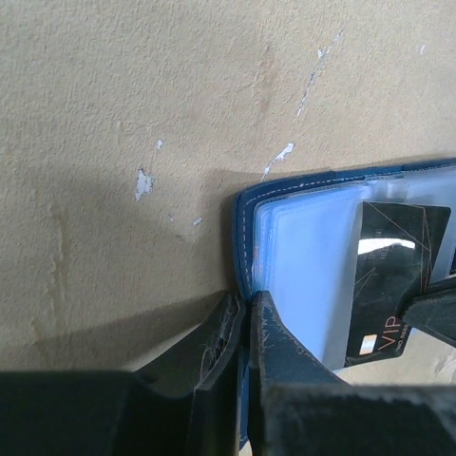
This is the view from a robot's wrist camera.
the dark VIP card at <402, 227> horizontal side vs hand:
Right.
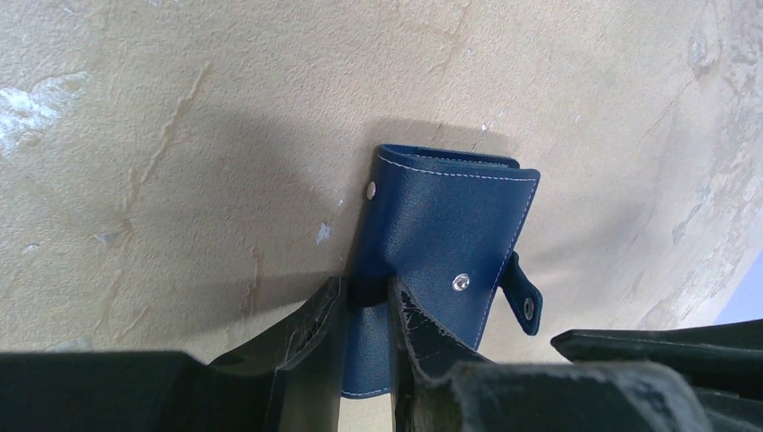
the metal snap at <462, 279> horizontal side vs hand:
Right.
